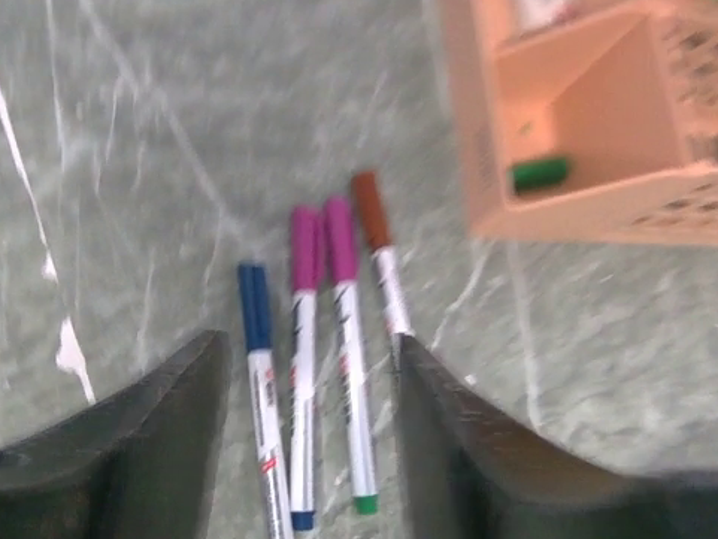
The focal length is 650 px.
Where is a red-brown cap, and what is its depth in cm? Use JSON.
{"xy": [367, 199], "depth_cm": 30.9}
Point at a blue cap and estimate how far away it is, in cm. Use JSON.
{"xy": [253, 275], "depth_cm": 28.3}
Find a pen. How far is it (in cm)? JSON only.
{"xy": [341, 245], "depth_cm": 29.9}
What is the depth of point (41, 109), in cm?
28.9
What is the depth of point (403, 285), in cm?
31.3
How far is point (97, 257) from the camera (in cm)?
27.8
